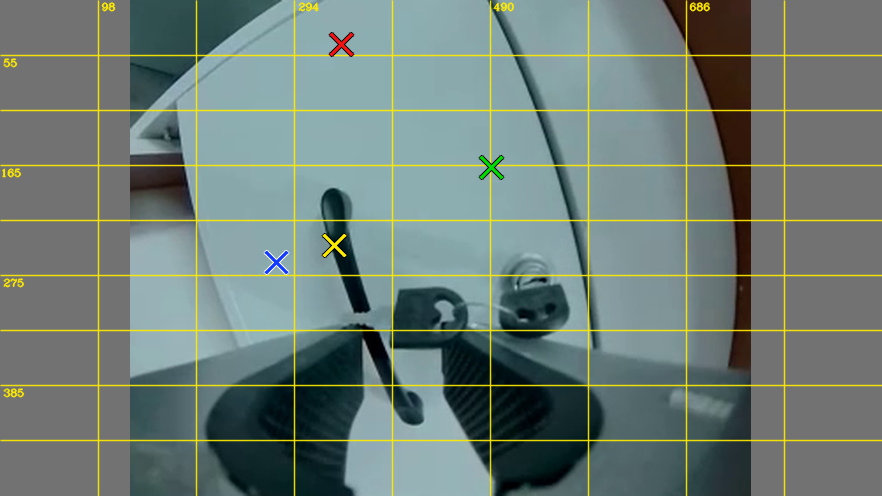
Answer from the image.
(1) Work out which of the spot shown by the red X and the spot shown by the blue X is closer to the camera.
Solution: spot shown by the red X
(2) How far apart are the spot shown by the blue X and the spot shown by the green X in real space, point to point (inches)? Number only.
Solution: 4.0
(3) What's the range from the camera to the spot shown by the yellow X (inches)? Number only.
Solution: 4.2
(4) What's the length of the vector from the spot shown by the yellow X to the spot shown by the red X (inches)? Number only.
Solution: 3.4
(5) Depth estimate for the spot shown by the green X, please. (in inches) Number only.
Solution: 3.6
